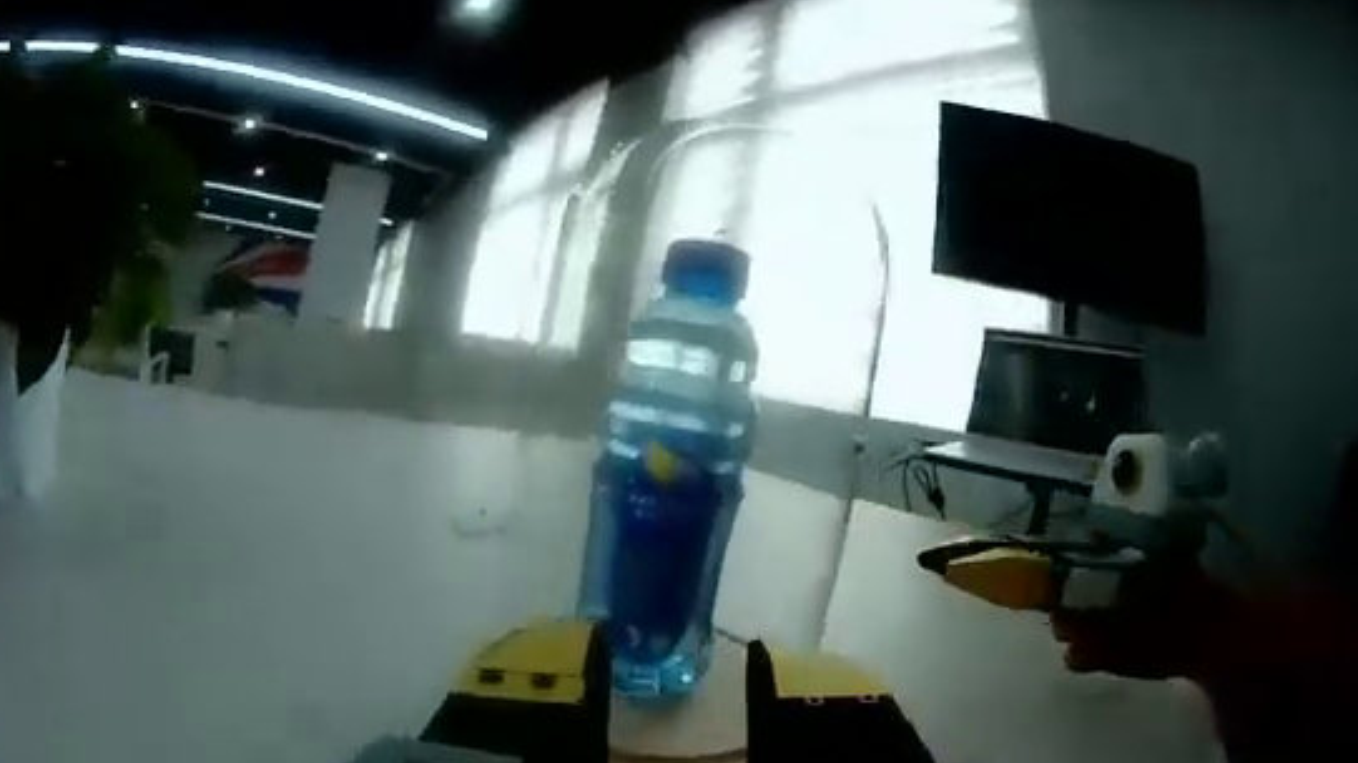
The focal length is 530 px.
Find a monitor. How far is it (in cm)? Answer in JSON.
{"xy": [1065, 214], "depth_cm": 80.8}
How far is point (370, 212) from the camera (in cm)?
408.0
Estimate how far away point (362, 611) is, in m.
0.256
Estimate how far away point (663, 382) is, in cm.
21.0
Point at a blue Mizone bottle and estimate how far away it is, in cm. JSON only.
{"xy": [679, 420], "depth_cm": 20.9}
